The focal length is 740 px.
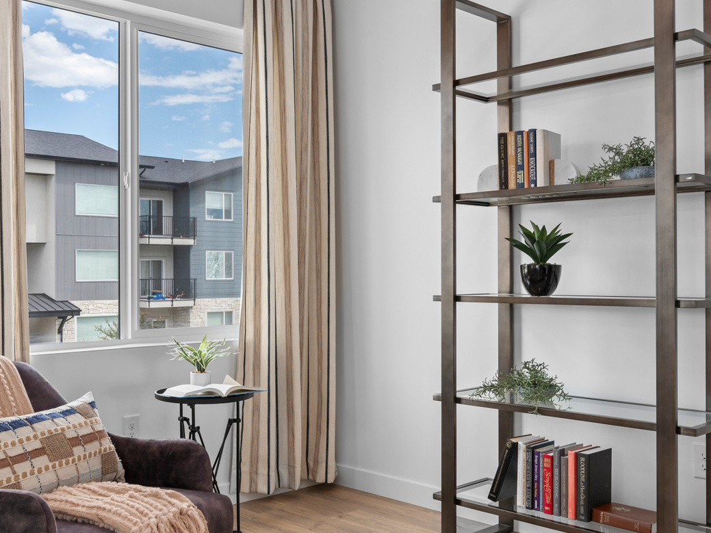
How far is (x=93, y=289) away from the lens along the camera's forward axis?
3219mm

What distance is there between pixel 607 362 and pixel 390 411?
45.8 inches

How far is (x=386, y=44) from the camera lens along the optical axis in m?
3.75

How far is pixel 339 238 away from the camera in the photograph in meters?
3.98

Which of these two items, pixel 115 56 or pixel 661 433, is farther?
pixel 115 56

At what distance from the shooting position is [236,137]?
12.4 feet

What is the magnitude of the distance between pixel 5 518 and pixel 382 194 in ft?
7.98

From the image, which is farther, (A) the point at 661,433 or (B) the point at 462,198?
(B) the point at 462,198

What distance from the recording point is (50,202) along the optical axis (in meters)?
3.08

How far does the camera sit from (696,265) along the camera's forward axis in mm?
2788

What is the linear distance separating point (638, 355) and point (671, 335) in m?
0.51

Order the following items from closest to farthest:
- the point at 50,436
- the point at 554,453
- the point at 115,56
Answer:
the point at 50,436 < the point at 554,453 < the point at 115,56

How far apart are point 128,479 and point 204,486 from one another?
273mm

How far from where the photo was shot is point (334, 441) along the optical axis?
3874 millimetres

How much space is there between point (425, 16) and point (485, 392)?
5.92 ft

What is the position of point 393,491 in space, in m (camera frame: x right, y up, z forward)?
(0.18, -1.11, 3.71)

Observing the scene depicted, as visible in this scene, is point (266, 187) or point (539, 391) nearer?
point (539, 391)

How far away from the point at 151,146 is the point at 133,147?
119 millimetres

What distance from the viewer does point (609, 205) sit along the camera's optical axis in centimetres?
298

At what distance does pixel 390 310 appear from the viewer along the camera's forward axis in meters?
3.75

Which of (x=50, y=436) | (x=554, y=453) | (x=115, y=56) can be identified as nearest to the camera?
(x=50, y=436)

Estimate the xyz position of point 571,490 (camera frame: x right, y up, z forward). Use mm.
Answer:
(776, -813, 2767)

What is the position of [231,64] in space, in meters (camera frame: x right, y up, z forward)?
(-0.64, 1.04, 3.78)
